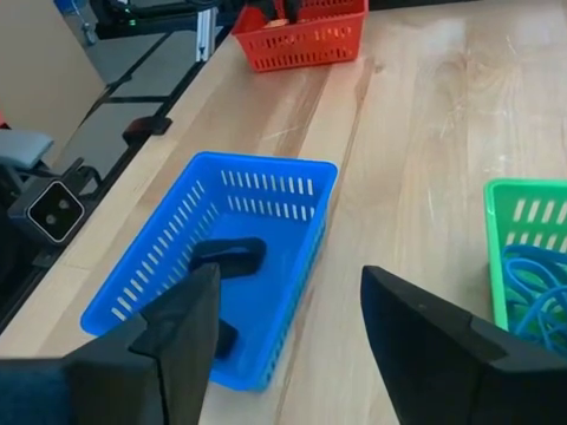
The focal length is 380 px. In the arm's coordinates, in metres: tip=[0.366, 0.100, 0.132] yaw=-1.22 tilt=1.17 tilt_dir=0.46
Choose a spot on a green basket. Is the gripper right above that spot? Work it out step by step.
Green basket: pixel (565, 216)
Where the gripper would land: (342, 422)
Gap right in the picture: about 0.141 m
Gap up in the picture: about 0.084 m
Picture right, in the arm's axes = (cos(yaw), sin(yaw)) = (cos(-1.22), sin(-1.22)) = (0.344, -0.939)
Picture up, in the arm's axes = (-sin(yaw), cos(yaw)) = (0.939, 0.344)
Move = gap right * picture right + gap up * picture up = 0.141 * (0.344, -0.939) + 0.084 * (0.939, 0.344) = (0.127, -0.104) m
New position = tip + move = (0.366, 0.100) + (0.127, -0.104) = (0.493, -0.004) m
Length of the move = sqrt(0.127^2 + (-0.104)^2) = 0.164 m
Lined up (within 0.02 m)? 0.164 >= 0.02, so no
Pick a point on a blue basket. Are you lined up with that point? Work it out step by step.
Blue basket: pixel (239, 195)
Where the gripper would land: (342, 422)
Gap right in the picture: about -0.053 m
Gap up in the picture: about 0.162 m
Picture right, in the arm's axes = (cos(yaw), sin(yaw)) = (cos(-1.22), sin(-1.22)) = (0.344, -0.939)
Picture up, in the arm's axes = (-sin(yaw), cos(yaw)) = (0.939, 0.344)
Move = gap right * picture right + gap up * picture up = -0.053 * (0.344, -0.939) + 0.162 * (0.939, 0.344) = (0.134, 0.105) m
New position = tip + move = (0.366, 0.100) + (0.134, 0.105) = (0.500, 0.205) m
Length of the move = sqrt(0.134^2 + 0.105^2) = 0.170 m
Lined up (within 0.02 m)? 0.170 >= 0.02, so no
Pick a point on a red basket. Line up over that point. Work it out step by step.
Red basket: pixel (318, 41)
Where the gripper would land: (342, 422)
Gap right in the picture: about 0.038 m (as if seen from straight overhead; perspective puts the point's pixel left of the landing spot)
Gap up in the picture: about 0.374 m
Picture right, in the arm's axes = (cos(yaw), sin(yaw)) = (cos(-1.22), sin(-1.22)) = (0.344, -0.939)
Picture up, in the arm's axes = (-sin(yaw), cos(yaw)) = (0.939, 0.344)
Move = gap right * picture right + gap up * picture up = 0.038 * (0.344, -0.939) + 0.374 * (0.939, 0.344) = (0.364, 0.093) m
New position = tip + move = (0.366, 0.100) + (0.364, 0.093) = (0.730, 0.193) m
Length of the move = sqrt(0.364^2 + 0.093^2) = 0.376 m
Lined up before moving (within 0.02 m)? 0.376 >= 0.02, so no
